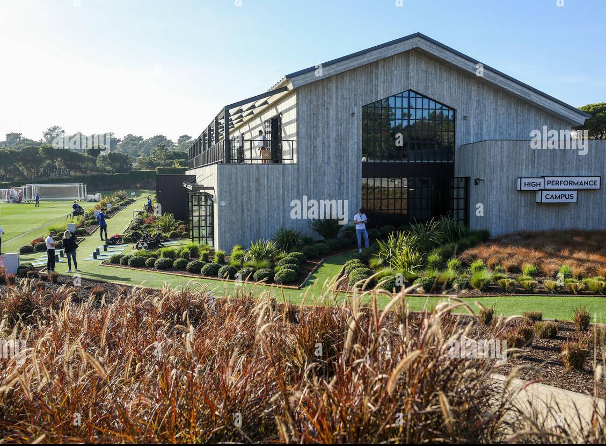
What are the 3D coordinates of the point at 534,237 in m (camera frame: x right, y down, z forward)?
(8.23, 0.50, 17.64)

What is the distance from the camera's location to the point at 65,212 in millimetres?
47277

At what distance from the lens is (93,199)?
220 feet

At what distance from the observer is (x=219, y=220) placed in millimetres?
19513

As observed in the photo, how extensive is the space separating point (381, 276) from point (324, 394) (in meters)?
9.53

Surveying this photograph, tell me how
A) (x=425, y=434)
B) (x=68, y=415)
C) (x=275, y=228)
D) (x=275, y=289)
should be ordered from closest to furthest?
(x=425, y=434), (x=68, y=415), (x=275, y=289), (x=275, y=228)

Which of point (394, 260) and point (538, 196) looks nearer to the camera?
point (394, 260)

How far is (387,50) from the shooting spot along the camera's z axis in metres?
21.2

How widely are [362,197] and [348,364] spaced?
18.0m

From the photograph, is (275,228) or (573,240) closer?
(573,240)

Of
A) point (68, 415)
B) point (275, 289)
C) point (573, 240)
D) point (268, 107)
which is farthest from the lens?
point (268, 107)

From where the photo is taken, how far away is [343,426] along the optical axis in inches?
133

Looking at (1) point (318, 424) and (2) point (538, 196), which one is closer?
(1) point (318, 424)

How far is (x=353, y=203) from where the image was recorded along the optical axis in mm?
21827

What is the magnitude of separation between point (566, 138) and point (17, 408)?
78.8 feet

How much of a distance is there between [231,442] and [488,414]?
1881mm

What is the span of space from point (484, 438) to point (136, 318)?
541 cm

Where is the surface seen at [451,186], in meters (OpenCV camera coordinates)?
(6.79, -1.68, 22.85)

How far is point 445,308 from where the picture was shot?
3375 millimetres

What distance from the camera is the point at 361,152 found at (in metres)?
21.8

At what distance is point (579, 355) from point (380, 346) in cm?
396

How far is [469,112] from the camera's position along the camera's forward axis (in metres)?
22.6

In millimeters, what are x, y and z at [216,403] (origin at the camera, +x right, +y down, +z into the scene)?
(-666, 1384, 3854)
